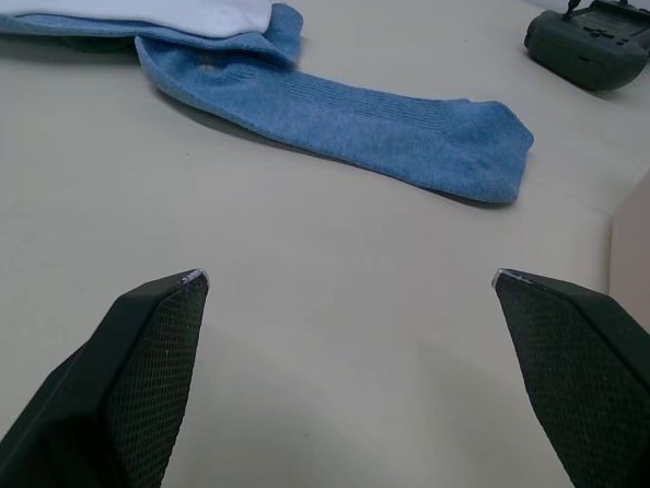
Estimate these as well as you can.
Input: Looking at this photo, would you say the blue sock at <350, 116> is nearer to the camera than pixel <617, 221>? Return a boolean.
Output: false
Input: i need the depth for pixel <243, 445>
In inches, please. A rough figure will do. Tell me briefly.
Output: Pixel <243, 445> lies at roughly 4 inches from the camera.
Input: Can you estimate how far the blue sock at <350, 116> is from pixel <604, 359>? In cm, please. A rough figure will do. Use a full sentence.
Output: In the real scene, pixel <604, 359> and the blue sock at <350, 116> are separated by 19 centimeters, point to point.
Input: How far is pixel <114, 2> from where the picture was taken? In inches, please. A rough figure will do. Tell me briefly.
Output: The range from the camera to pixel <114, 2> is 9 inches.
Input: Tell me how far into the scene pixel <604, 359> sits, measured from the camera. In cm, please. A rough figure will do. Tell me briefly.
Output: Measured from the camera, pixel <604, 359> is 7 centimeters away.
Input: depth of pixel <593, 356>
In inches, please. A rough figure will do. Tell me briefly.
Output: Pixel <593, 356> lies at roughly 3 inches from the camera.
